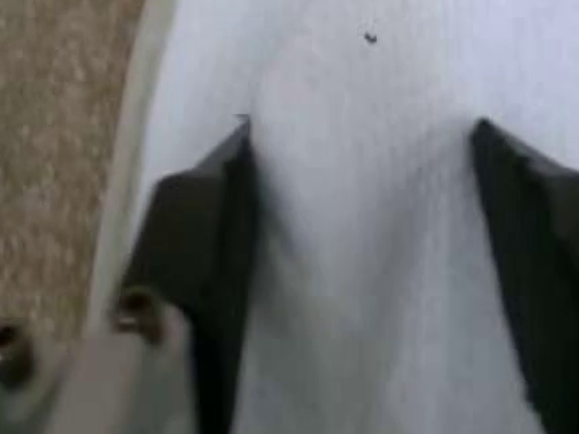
[request] Find the distance between the spot at pixel (267, 149) and the white slipper seen at (420, 18).
[reply] 3.7 centimeters
[request] Find the distance between the spot at pixel (101, 245) and the spot at pixel (219, 87).
[reply] 3.5 centimeters
[request] Find the distance between the spot at pixel (189, 264) and the spot at pixel (417, 421).
[reply] 5.1 centimeters
[request] Find the distance between the spot at pixel (208, 31) and the spot at pixel (83, 192).
[reply] 3.7 centimeters
[request] Tell me the distance between the camera and the spot at pixel (189, 264).
[reply] 8.7 centimeters
[request] Could you estimate how far the white slipper seen at (420, 18) is from the camera?
[reply] 12.8 centimeters
[request] How far off is the spot at pixel (83, 192) from whoever took this picture?
[reply] 14.2 centimeters
[request] what depth is the spot at pixel (219, 87) at
[reply] 13.4 centimeters
